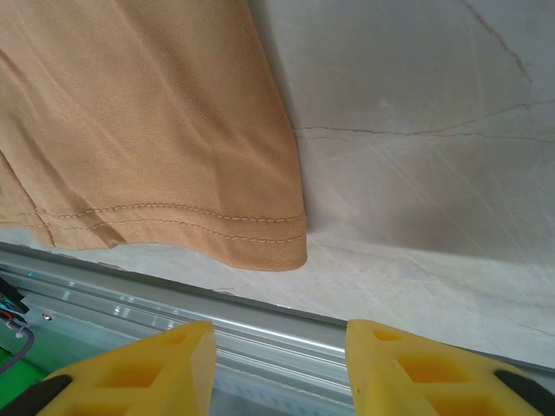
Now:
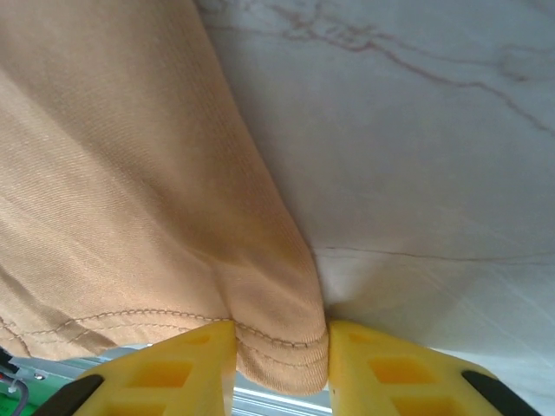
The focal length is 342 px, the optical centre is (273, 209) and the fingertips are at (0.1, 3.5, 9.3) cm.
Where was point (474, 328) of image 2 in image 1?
[424, 214]
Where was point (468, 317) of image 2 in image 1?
[419, 202]
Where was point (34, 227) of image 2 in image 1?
[72, 113]
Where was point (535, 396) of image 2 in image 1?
[479, 296]
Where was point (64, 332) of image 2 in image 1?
[85, 218]
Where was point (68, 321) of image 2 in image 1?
[88, 209]
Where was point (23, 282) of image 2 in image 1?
[57, 166]
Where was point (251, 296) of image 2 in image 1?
[241, 180]
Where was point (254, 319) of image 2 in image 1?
[243, 204]
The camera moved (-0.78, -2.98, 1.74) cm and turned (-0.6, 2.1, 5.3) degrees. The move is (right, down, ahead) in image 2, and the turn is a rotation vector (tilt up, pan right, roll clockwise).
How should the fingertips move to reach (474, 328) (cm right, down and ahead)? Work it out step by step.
In image 1: (424, 214)
Lens distortion: small
Without the rotation = (424, 214) rotated by (0.6, -2.1, -5.3) degrees = (409, 197)
Shift in y = 197 - 328 = -131 px
Pixels from centre = 197 - 209 = -12 px
Depth = (focal length * move down - pixels from centre * move ahead) / shift = (342 * (-2.98) - (-12) * 1.74) / (-131) = (-1019.16 - (-20.88)) / (-131) = -998.28 / (-131) = 7.6 cm
Right of the camera = (x - centre x) * depth / focal length = (474 - 273) * 7.6 / 342 = 4.5 cm
Down from the camera = (y - centre y) * depth / focal length = (328 - 209) * 7.6 / 342 = 2.6 cm
From the fingertips = (right, down, depth) - fingertips = (4.5, 2.6, 7.6) - (0.1, 3.5, 9.3) = (4.4, -0.9, -1.7) cm
Between the fingers? maybe
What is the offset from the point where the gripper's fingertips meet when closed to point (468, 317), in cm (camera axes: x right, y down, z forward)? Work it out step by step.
In image 1: (419, 202)
Lens distortion: small
Without the rotation = (419, 202) rotated by (0.6, -2.1, -5.3) degrees = (403, 186)
Shift in y = 186 - 317 = -131 px
Pixels from centre = 186 - 209 = -23 px
Depth = (focal length * move down - pixels from centre * move ahead) / shift = (342 * (-2.98) - (-23) * 1.74) / (-131) = (-1019.16 - (-40.02)) / (-131) = -979.14 / (-131) = 7.5 cm
Right of the camera = (x - centre x) * depth / focal length = (468 - 273) * 7.5 / 342 = 4.3 cm
Down from the camera = (y - centre y) * depth / focal length = (317 - 209) * 7.5 / 342 = 2.4 cm
From the fingertips = (right, down, depth) - fingertips = (4.3, 2.4, 7.5) - (0.1, 3.5, 9.3) = (4.2, -1.1, -1.8) cm
Between the fingers? maybe
